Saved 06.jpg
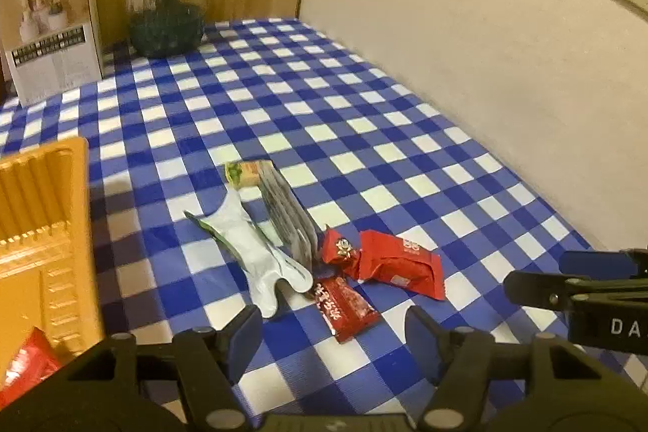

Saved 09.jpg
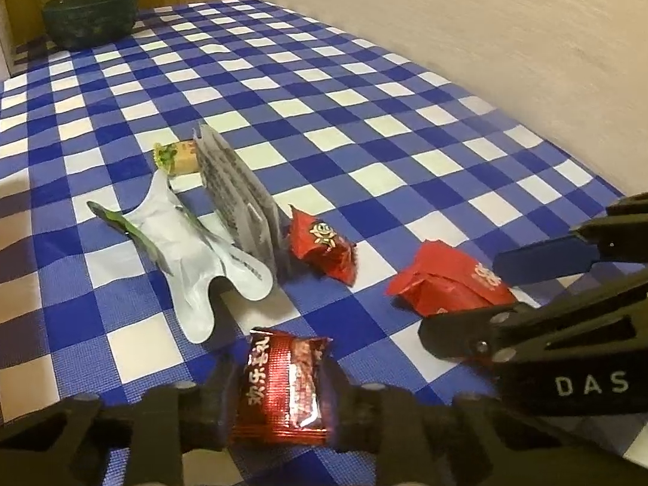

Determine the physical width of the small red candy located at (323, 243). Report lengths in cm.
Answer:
Around 2 cm.
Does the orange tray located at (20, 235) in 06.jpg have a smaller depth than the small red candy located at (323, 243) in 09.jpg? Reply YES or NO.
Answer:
NO.
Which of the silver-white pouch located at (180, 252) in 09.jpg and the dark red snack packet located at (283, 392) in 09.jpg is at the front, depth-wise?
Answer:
The dark red snack packet.
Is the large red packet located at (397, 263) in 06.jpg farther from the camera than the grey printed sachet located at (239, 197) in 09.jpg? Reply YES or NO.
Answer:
YES.
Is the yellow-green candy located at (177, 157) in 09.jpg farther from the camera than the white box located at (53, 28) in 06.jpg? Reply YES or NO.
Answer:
NO.
